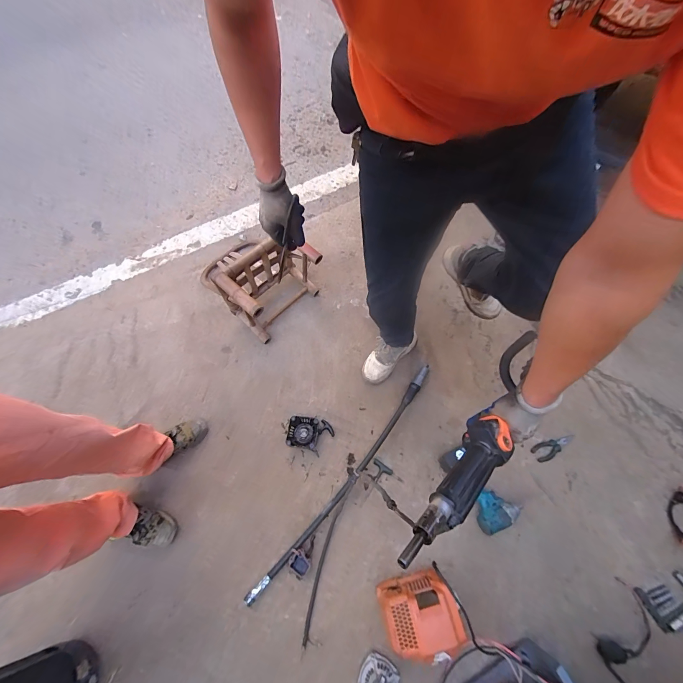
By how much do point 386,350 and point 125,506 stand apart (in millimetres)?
967

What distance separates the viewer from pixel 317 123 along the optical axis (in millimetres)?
1896

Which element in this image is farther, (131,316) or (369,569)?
(131,316)

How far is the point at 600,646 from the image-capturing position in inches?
29.75

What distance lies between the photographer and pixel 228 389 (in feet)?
3.911

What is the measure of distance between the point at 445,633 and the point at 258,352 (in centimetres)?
102.7

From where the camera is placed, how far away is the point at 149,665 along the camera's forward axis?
0.814m

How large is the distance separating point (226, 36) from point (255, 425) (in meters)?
1.024

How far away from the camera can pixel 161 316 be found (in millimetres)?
1384

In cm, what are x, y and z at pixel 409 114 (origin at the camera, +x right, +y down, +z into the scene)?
(9.0, -30.1, 40.4)

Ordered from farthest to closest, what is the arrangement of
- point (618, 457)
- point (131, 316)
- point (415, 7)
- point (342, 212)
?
point (342, 212) > point (131, 316) > point (618, 457) > point (415, 7)

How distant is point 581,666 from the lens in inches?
28.78

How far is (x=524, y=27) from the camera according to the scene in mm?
207

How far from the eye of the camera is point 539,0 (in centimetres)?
18.7

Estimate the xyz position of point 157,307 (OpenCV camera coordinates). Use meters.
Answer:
(-0.849, -0.155, 1.406)

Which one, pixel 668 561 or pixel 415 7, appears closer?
pixel 415 7

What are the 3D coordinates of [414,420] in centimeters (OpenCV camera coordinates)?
(26.4, 28.5, 109.4)

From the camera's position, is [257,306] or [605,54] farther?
[257,306]

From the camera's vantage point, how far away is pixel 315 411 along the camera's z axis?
1.126 metres

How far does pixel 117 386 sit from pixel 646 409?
1983 mm

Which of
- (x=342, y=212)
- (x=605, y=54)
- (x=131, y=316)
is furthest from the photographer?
(x=342, y=212)

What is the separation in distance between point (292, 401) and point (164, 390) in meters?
0.525

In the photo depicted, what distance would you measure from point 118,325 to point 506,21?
1.597m
